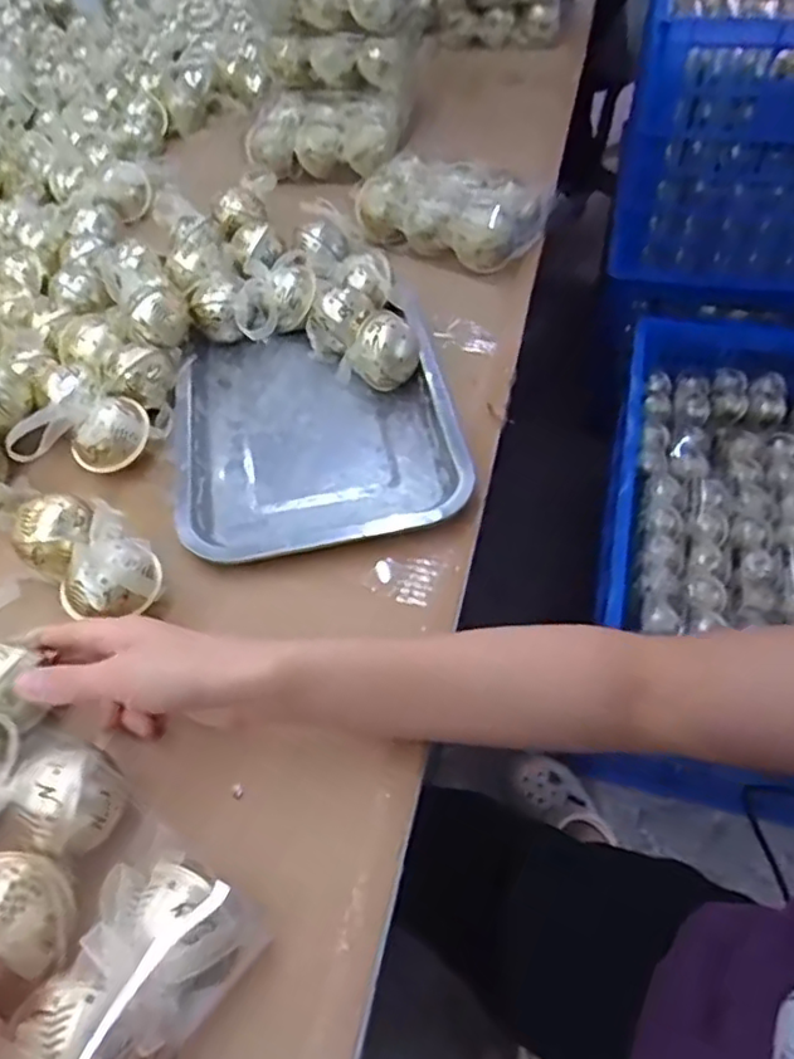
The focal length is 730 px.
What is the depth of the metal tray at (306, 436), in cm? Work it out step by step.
Endpoints: (175, 459), (456, 414)
Actual size ≈ 22.4 cm
Apparent size = √((456 − 175)² + (459 − 414)²) = 285 px
Distance from the camera = focal length × actual size ÷ apparent size = 730 × 22.4 ÷ 285 = 57.4 cm
